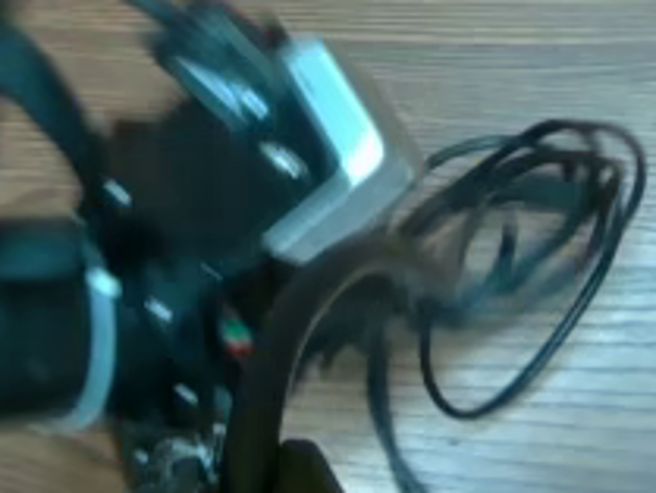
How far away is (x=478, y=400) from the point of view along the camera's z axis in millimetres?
482

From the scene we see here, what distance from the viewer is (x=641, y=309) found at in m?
0.475

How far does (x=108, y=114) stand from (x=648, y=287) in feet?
0.946

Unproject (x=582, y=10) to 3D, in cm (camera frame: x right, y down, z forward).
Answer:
(12.6, -11.8, 50.4)

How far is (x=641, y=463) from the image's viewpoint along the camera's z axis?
464 mm

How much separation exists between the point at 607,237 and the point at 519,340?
6.3 centimetres

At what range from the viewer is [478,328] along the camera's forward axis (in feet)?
1.603

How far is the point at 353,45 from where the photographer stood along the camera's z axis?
1.726ft

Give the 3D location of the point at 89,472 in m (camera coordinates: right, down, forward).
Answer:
(-0.118, 0.110, 0.513)

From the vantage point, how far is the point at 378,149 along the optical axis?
24.4 cm

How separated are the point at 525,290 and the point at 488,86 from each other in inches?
4.03

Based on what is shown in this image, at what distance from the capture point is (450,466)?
480 mm

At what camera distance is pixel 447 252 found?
497mm

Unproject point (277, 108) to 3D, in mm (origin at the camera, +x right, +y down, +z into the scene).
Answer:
(-12, -34, 246)

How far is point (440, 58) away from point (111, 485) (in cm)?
26.7

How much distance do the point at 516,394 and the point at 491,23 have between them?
18.2 centimetres

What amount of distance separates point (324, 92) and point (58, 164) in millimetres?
340

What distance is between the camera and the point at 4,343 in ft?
0.810
